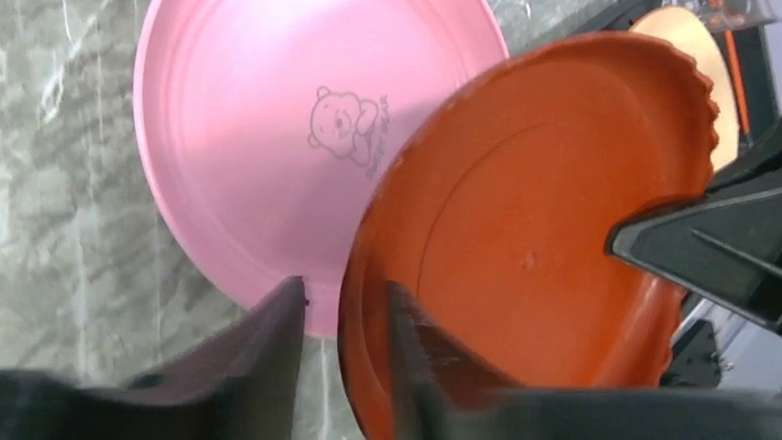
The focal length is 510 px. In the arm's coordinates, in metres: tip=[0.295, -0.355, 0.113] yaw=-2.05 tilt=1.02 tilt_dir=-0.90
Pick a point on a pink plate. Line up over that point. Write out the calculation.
Pink plate: at (305, 39)
Going straight down, the gripper lands at: (345, 290)
Offset right in the image ≈ 0.028 m (measured parallel to the ground, though from here the point appears left of the landing spot)
Offset up in the image ≈ 0.108 m
Image right, in the arm's axes = (cos(yaw), sin(yaw)) = (cos(-2.05), sin(-2.05)) = (-0.461, -0.887)
Image up, in the arm's axes = (-sin(yaw), cos(yaw)) = (0.887, -0.461)
Move = offset right * image right + offset up * image up = 0.028 * (-0.461, -0.887) + 0.108 * (0.887, -0.461) = (0.083, -0.075) m
Goal = tip + move = (0.295, -0.355) + (0.083, -0.075) = (0.378, -0.430) m
Distance to move = sqrt(0.083^2 + (-0.075)^2) = 0.112 m
Lined up before the move (within 0.02 m)? 0.112 >= 0.02, so no
